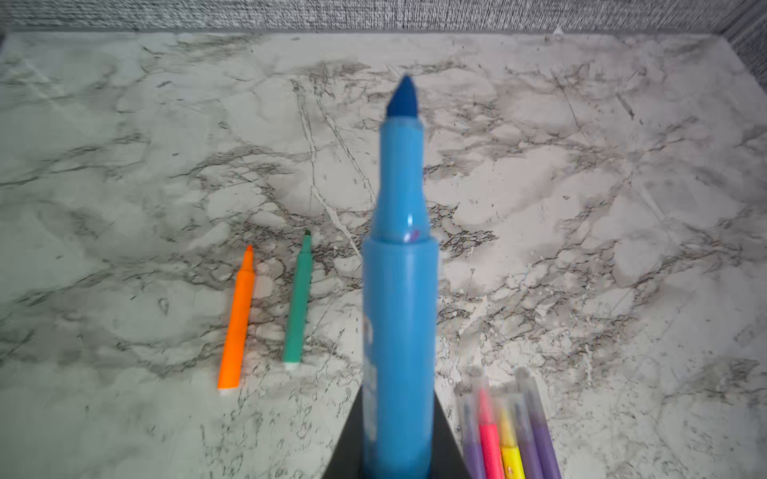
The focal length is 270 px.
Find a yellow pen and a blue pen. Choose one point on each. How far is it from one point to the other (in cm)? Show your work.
Yellow pen: at (509, 448), depth ~ 22.7 cm
Blue pen: at (387, 426), depth ~ 5.5 cm
Gap in the image plane ~ 16.2 cm
Depth gap = 22.7 - 5.5 = 17.2 cm
Straight-line distance = sqrt(gap in the image plane**2 + depth gap**2) = sqrt(16.2**2 + 17.2**2) = 23.6 cm
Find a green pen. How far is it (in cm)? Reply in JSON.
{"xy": [302, 278], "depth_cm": 25.3}
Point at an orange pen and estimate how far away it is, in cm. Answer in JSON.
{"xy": [246, 276], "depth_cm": 24.8}
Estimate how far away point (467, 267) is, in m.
0.288
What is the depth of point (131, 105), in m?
0.308
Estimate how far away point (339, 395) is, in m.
0.235
